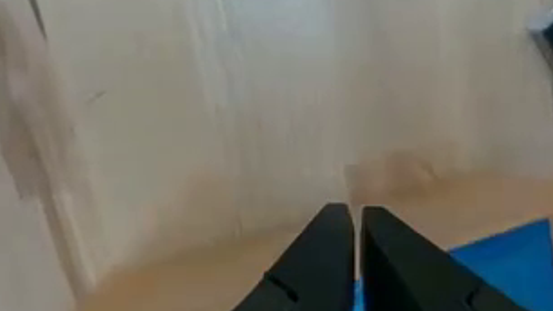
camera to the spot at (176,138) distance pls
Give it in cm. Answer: ~20.4 cm
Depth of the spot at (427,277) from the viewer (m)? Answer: ~0.076 m
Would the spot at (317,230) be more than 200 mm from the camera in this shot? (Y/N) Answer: N
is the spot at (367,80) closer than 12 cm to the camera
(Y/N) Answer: N
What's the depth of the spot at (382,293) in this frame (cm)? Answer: ~8.7 cm
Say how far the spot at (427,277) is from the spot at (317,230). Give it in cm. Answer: ~2.2 cm
